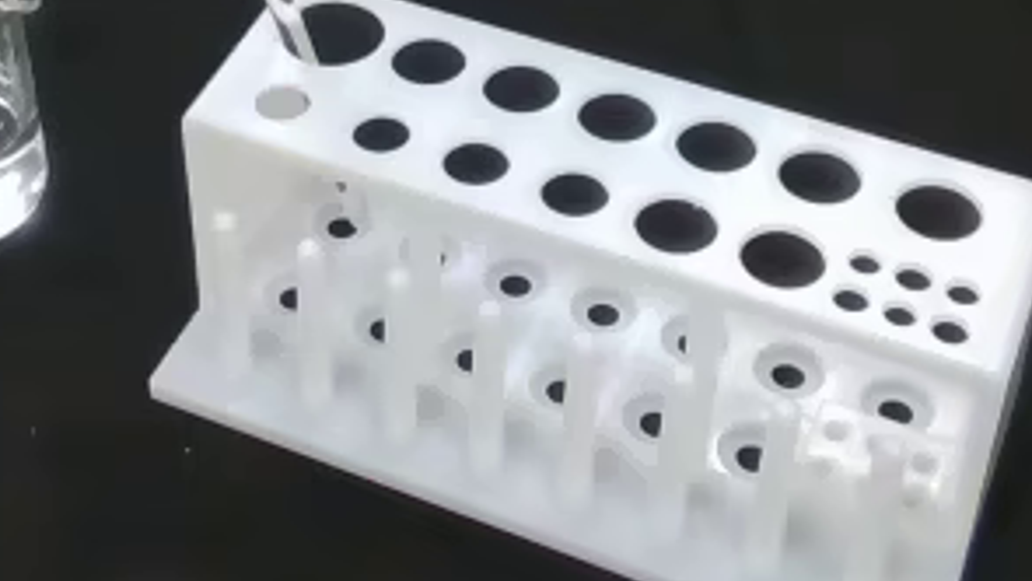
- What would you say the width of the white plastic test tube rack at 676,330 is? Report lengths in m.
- The physical width of the white plastic test tube rack at 676,330 comes out to 0.132 metres.
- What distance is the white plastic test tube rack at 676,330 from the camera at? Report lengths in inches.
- The camera sees the white plastic test tube rack at 676,330 at a depth of 22.2 inches.
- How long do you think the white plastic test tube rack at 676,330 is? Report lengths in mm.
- Along its longest axis, the white plastic test tube rack at 676,330 measures 226 millimetres.
